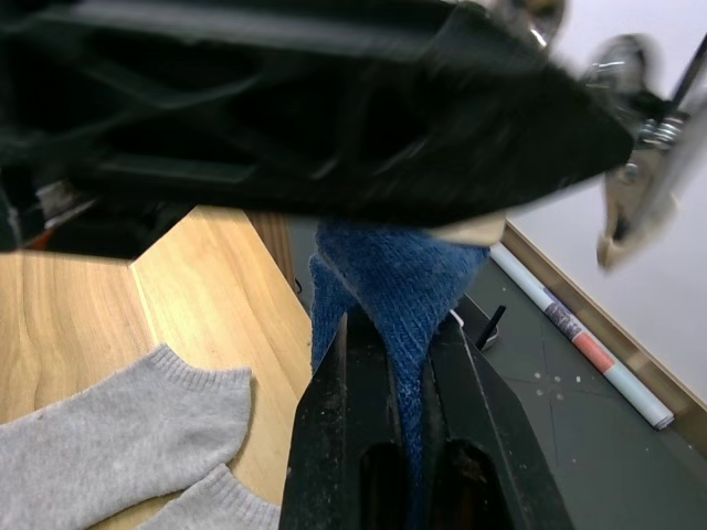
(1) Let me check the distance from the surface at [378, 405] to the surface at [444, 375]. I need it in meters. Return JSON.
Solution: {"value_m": 0.011}
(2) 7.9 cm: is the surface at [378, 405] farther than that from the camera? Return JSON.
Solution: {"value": false}
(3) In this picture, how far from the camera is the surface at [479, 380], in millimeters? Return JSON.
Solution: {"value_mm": 65}
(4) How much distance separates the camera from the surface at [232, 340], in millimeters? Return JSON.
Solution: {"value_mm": 292}
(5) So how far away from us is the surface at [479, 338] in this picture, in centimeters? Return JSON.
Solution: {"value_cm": 94.9}
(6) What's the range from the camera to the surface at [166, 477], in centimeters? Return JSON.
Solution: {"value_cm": 22.6}
